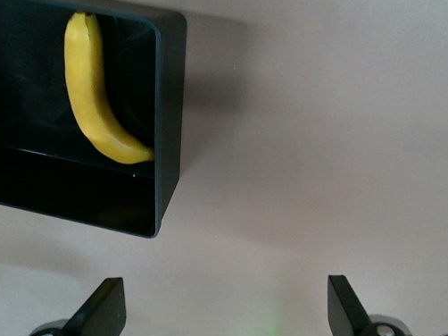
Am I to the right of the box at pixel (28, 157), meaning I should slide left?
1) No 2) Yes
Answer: 2
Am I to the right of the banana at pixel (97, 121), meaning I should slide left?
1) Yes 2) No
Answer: 1
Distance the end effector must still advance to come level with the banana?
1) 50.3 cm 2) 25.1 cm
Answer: 2
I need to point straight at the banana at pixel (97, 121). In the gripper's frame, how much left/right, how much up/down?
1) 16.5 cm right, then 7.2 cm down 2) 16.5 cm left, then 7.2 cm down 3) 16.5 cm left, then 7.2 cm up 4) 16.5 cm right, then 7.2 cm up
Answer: 3
